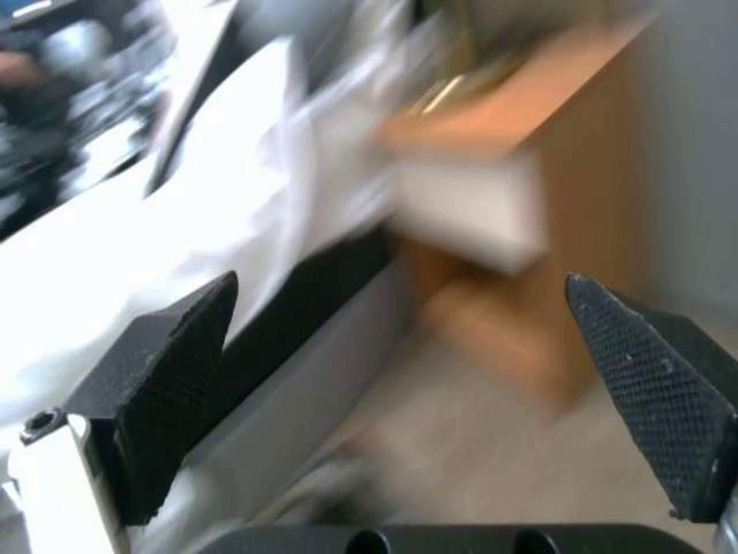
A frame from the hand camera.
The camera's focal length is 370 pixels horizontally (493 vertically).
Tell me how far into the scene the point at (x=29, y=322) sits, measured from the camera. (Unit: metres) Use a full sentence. From the viewpoint of this photo, the point at (x=29, y=322) is 0.53 metres away.
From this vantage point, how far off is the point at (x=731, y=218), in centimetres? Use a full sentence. Along the camera's viewing axis, the point at (x=731, y=218) is 54 centimetres out.
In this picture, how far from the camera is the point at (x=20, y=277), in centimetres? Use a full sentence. Relative to the camera, the point at (x=20, y=277) sits at a depth of 54 centimetres.
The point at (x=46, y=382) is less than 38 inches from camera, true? Yes.
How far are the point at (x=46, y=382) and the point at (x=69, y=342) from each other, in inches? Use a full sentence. Measured point to point, the point at (x=46, y=382) and the point at (x=69, y=342) are 2 inches apart.
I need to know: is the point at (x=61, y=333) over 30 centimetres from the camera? Yes.
